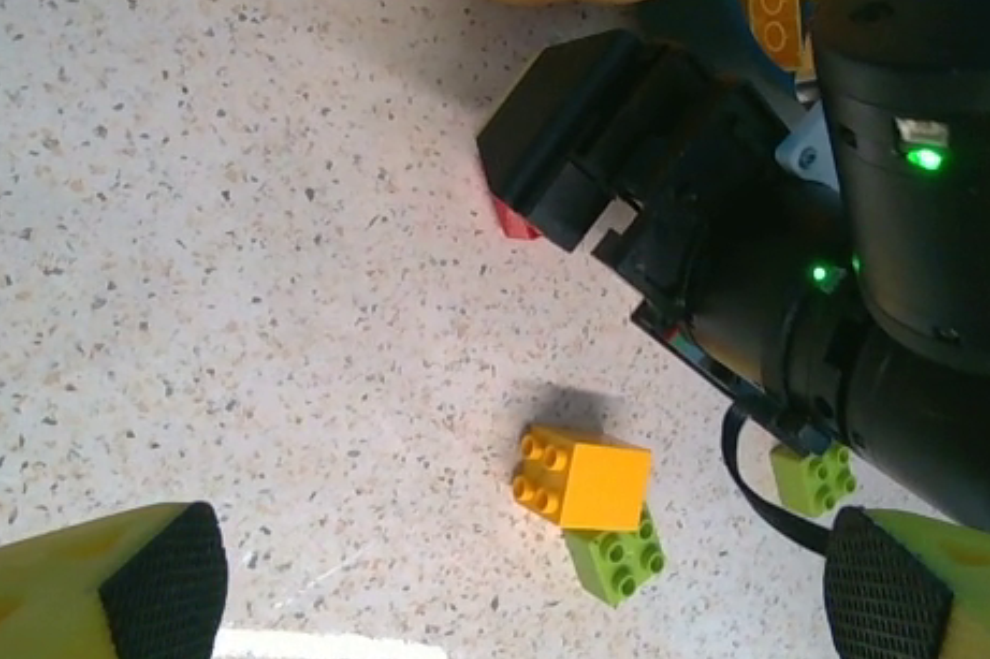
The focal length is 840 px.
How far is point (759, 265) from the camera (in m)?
0.206
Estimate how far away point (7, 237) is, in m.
0.239
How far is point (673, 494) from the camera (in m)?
0.374
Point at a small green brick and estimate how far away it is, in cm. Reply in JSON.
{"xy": [615, 563], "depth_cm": 32.9}
